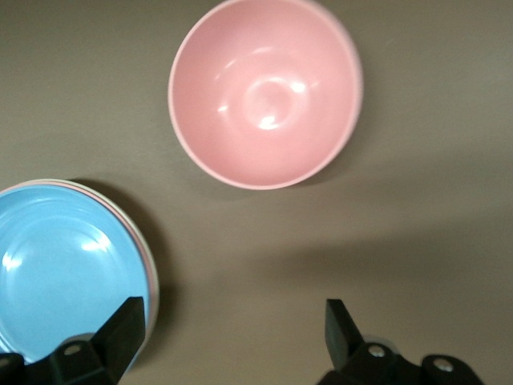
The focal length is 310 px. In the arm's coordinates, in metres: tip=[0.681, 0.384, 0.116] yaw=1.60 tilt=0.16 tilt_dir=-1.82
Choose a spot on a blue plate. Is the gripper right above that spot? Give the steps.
Blue plate: pixel (72, 265)
Spot straight below the gripper: (266, 250)
Gap right in the picture ≈ -0.191 m
Gap up in the picture ≈ -0.017 m
Picture right, in the arm's axes = (cos(yaw), sin(yaw)) = (cos(1.60), sin(1.60)) = (-0.029, 1.000)
Picture up, in the arm's axes = (-sin(yaw), cos(yaw)) = (-1.000, -0.029)
Move = gap right * picture right + gap up * picture up = -0.191 * (-0.029, 1.000) + (-0.017) * (-1.000, -0.029) = (0.023, -0.191) m
Goal = tip + move = (0.681, 0.384) + (0.023, -0.191) = (0.704, 0.193) m
Length of the move = sqrt(0.023^2 + (-0.191)^2) = 0.192 m
Lined up (within 0.02 m)? 0.192 >= 0.02, so no
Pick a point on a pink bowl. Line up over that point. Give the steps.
Pink bowl: pixel (266, 87)
Spot straight below the gripper: (266, 250)
Gap right in the picture ≈ 0.004 m
Gap up in the picture ≈ 0.140 m
Picture right, in the arm's axes = (cos(yaw), sin(yaw)) = (cos(1.60), sin(1.60)) = (-0.029, 1.000)
Picture up, in the arm's axes = (-sin(yaw), cos(yaw)) = (-1.000, -0.029)
Move = gap right * picture right + gap up * picture up = 0.004 * (-0.029, 1.000) + 0.140 * (-1.000, -0.029) = (-0.140, 0.000) m
Goal = tip + move = (0.681, 0.384) + (-0.140, 0.000) = (0.541, 0.384) m
Length of the move = sqrt((-0.140)^2 + 0.000^2) = 0.140 m
Lined up already (within 0.02 m)? 0.140 >= 0.02, so no
